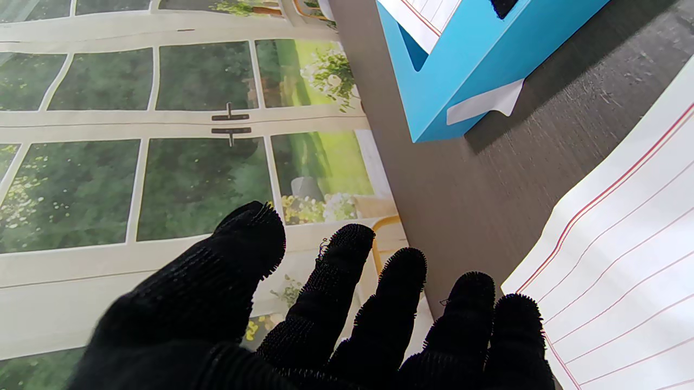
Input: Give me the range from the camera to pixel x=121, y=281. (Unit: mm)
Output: 392mm.
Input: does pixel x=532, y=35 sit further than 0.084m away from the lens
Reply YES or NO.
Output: YES.
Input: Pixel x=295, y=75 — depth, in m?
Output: 0.638m.
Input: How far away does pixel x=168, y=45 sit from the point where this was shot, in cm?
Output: 61.9cm.
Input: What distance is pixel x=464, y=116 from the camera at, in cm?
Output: 27.3cm.
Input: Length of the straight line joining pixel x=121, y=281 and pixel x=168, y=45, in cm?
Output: 49.9cm.
